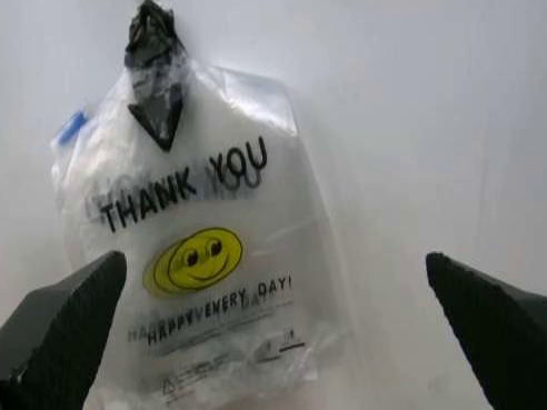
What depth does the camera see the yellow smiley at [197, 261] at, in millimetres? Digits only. 509
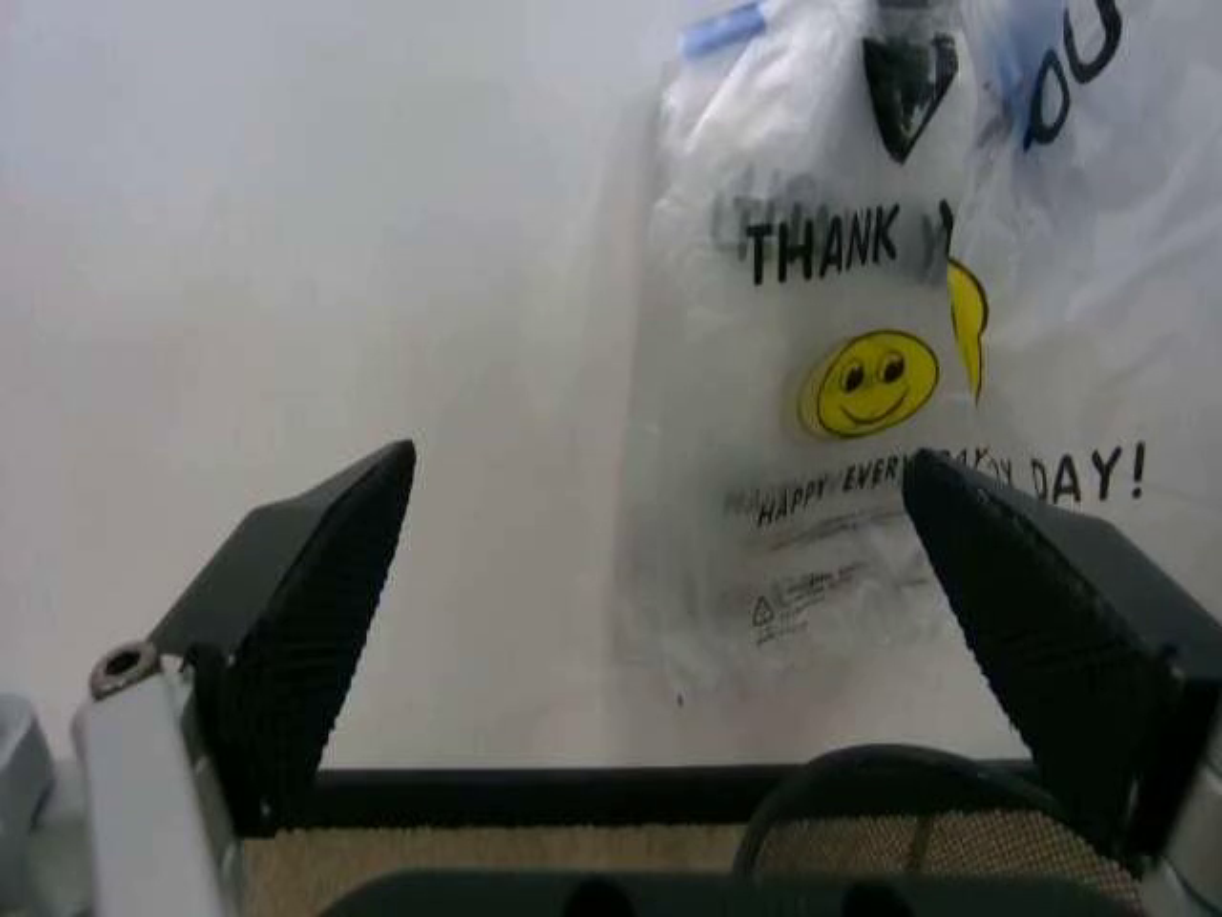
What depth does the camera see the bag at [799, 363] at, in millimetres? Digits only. 432
